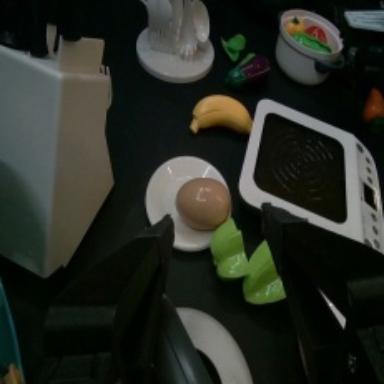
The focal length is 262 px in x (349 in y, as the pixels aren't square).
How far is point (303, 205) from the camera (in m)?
0.27
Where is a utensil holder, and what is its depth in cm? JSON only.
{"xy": [174, 32], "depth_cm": 37.5}
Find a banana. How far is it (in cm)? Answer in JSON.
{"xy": [221, 115], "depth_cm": 33.0}
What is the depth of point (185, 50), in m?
0.39
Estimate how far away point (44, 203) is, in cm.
19.7
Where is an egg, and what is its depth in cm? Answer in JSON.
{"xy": [203, 203], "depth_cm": 24.9}
